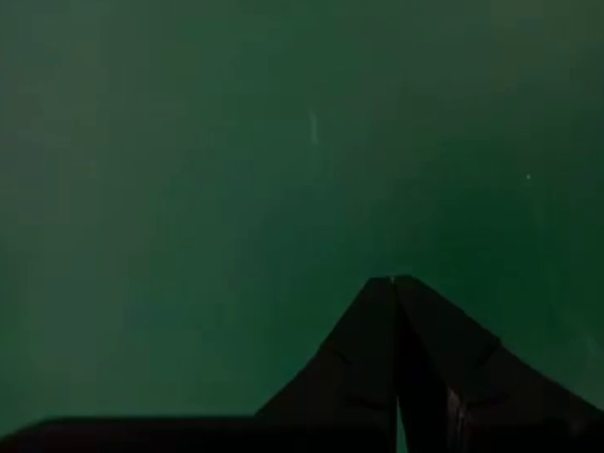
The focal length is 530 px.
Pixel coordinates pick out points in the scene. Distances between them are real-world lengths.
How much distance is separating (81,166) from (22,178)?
2.0 cm

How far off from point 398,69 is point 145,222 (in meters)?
0.077

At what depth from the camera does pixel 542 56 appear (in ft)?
0.365

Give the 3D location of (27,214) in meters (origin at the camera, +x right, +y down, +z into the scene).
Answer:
(-0.078, -0.004, 0.156)

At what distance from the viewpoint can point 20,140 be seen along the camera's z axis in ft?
0.506

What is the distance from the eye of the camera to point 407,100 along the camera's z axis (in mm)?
121

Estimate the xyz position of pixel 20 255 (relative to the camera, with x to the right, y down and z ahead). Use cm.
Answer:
(-8.1, 0.8, 15.8)

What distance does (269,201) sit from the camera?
5.24 inches

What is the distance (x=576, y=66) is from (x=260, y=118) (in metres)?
0.073

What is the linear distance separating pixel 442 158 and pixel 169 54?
7.4 cm

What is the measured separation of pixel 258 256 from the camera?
135 mm

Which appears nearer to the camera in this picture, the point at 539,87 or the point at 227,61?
the point at 539,87

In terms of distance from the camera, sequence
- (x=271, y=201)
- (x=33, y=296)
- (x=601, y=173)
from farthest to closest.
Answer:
1. (x=33, y=296)
2. (x=271, y=201)
3. (x=601, y=173)

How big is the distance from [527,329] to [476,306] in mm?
12

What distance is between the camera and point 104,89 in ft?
0.475

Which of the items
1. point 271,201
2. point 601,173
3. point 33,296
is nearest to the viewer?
point 601,173

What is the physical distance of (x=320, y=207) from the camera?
129 mm

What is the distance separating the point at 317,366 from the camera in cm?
6.9

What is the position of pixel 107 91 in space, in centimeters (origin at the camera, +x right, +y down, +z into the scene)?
(-5.2, -3.6, 14.4)

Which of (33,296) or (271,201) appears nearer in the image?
(271,201)

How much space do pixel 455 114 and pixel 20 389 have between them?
145mm

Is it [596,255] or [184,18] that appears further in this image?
[184,18]

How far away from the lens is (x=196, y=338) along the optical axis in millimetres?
143
